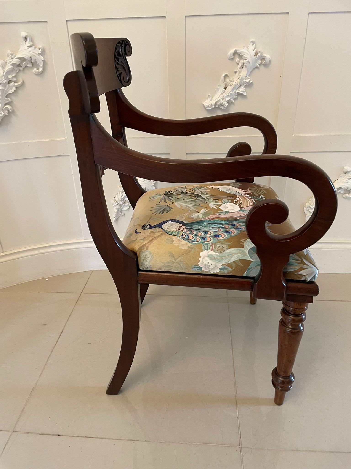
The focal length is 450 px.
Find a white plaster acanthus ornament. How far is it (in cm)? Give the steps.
Location: (238, 77)
Endpoints: (211, 109), (257, 50)
Size in the image = sqrt((257 - 211)**2 + (109 - 50)**2) = 75 px
Physical size ~ 26.3 cm
Depth = focal length * physical size / size in the image = 450 * 26.3 / 75 = 157.8 cm
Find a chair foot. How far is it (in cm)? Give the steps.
Location: (127, 336)
Endpoints: (117, 393), (135, 278)
Size in the image = sqrt((135 - 117)**2 + (393 - 278)**2) = 116 px
Physical size ~ 33.1 cm
Depth = focal length * physical size / size in the image = 450 * 33.1 / 116 = 128.4 cm
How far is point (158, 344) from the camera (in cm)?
156.5
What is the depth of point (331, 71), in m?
1.570
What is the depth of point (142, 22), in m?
1.532
